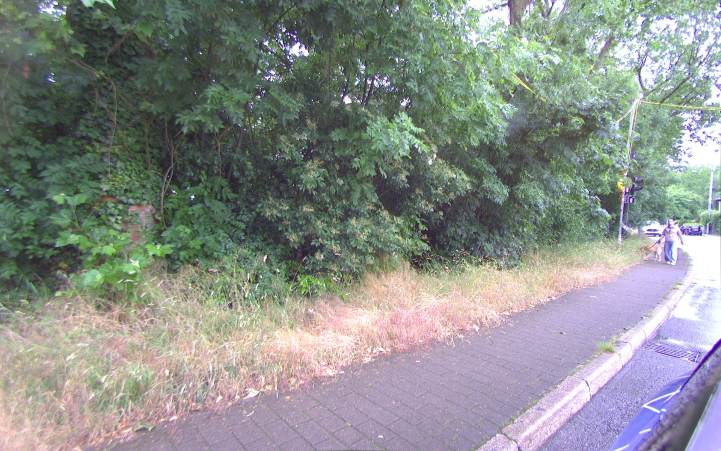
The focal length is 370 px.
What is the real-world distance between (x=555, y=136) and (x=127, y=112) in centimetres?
703

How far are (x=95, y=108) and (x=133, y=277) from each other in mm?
1746

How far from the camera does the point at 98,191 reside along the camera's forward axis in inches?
144

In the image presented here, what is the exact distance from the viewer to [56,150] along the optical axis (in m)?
3.75

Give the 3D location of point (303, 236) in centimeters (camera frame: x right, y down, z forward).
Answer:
(-73, 21, 524)

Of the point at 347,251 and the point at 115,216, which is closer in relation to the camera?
the point at 115,216

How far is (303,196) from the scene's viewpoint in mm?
4847

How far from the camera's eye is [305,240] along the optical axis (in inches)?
225

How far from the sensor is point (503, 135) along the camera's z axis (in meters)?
6.77

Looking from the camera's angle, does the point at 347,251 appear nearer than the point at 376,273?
Yes

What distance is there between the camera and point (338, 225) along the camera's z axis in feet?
15.9

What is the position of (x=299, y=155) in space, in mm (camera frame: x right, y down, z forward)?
(-681, -777, 4542)

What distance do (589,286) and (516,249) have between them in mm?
1914

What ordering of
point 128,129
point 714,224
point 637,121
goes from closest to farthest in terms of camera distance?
1. point 128,129
2. point 637,121
3. point 714,224

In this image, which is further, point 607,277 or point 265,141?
point 607,277

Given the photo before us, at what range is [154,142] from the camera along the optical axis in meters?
4.21

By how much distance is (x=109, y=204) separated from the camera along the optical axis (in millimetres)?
3807

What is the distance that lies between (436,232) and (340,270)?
5261 millimetres

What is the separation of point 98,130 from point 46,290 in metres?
1.59

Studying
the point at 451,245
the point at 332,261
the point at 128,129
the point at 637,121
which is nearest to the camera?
the point at 128,129

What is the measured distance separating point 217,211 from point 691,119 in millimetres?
31846

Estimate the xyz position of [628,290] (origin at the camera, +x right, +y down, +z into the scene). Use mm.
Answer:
(5594, 1362, 7631)

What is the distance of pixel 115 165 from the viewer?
3.89m
